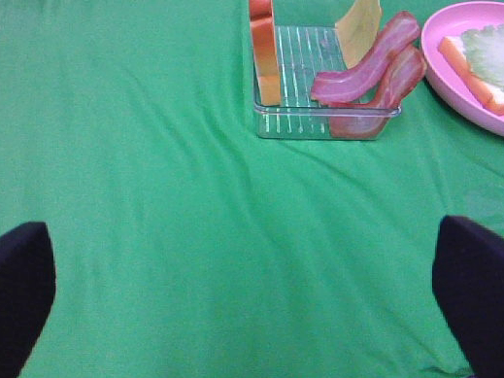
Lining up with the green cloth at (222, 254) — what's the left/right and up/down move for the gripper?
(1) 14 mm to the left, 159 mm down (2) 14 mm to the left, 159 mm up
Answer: 1
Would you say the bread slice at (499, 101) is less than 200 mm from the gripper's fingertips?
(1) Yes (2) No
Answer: 2
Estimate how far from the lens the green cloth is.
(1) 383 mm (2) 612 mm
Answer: 1
